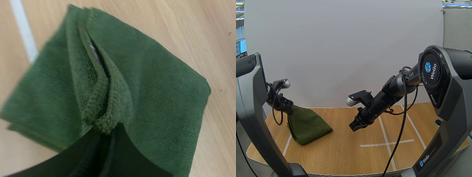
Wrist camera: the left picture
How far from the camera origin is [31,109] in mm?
188

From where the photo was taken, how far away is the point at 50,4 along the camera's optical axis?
0.743 ft

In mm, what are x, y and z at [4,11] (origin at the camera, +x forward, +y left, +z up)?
(210, 128, 87)

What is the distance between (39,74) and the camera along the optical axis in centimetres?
19.7

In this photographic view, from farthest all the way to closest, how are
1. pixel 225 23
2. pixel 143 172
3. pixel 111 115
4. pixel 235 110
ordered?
1. pixel 225 23
2. pixel 235 110
3. pixel 111 115
4. pixel 143 172

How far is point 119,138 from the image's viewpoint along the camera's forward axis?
3.75 inches

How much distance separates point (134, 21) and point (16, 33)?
150 mm

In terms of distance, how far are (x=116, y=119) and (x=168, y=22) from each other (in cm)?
21.0

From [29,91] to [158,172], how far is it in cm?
17.1

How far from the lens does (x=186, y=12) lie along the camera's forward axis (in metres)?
0.286

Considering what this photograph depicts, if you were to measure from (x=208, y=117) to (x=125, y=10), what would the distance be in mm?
194

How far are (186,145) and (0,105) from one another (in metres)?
0.208

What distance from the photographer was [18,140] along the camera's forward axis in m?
0.187

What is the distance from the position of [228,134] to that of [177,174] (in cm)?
10.9

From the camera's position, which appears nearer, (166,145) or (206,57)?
(166,145)

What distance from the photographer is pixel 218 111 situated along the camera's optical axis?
0.258 metres

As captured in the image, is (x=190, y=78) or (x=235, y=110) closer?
(x=190, y=78)

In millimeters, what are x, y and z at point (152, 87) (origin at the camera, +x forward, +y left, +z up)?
(225, -43, 2)

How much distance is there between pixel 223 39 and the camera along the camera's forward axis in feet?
0.969

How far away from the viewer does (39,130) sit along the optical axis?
0.614 ft

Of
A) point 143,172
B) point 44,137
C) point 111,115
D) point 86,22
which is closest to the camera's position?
point 143,172

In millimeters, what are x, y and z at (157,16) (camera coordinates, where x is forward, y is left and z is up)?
(268, -60, 109)

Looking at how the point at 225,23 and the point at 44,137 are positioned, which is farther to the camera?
the point at 225,23
